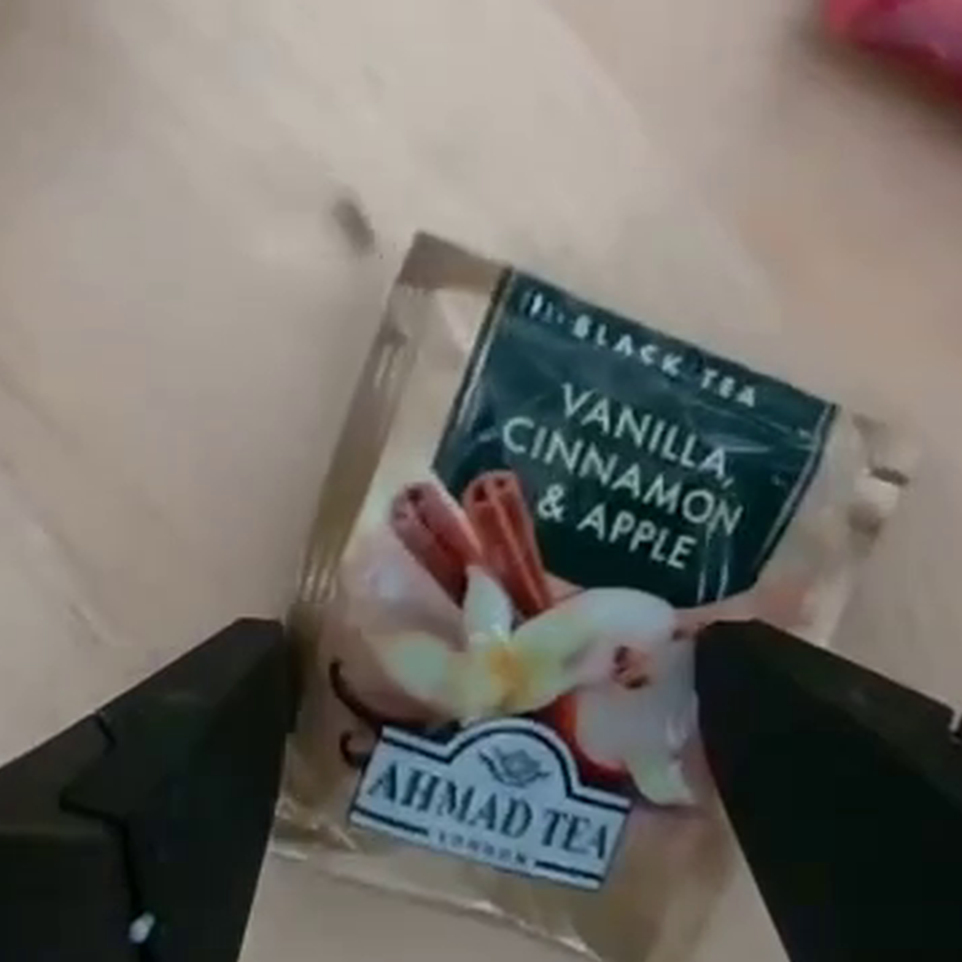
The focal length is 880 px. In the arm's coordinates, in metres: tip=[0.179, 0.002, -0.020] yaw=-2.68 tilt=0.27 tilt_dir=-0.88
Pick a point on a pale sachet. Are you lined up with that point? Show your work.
Pale sachet: at (580, 607)
Spot straight below the gripper: (496, 640)
Offset right in the image ≈ 0.009 m
Offset up in the image ≈ 0.007 m
Image right, in the arm's axes = (cos(yaw), sin(yaw)) = (cos(-2.68), sin(-2.68)) = (-0.895, -0.445)
Image up, in the arm's axes = (-sin(yaw), cos(yaw)) = (0.445, -0.895)
Move = offset right × image right + offset up × image up = 0.009 × (-0.895, -0.445) + 0.007 × (0.445, -0.895) = (-0.005, -0.010) m
New position = tip + move = (0.179, 0.002) + (-0.005, -0.010) = (0.174, -0.008) m
Length of the move = √((-0.005)² + (-0.010)²) = 0.011 m
Lined up (within 0.02 m)? 0.011 < 0.02, so yes
